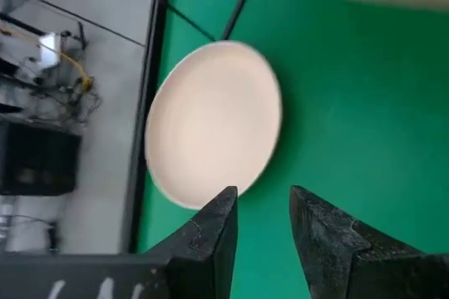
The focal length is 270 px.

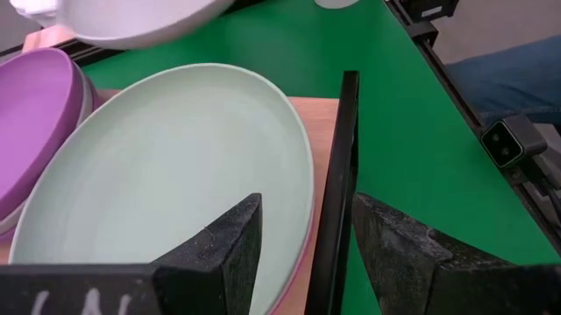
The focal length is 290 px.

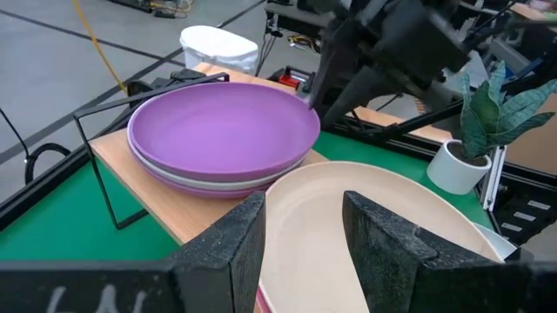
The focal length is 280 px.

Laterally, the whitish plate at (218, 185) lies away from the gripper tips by 2.5in left.
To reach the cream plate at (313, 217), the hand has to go right.
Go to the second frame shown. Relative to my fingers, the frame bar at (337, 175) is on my right.
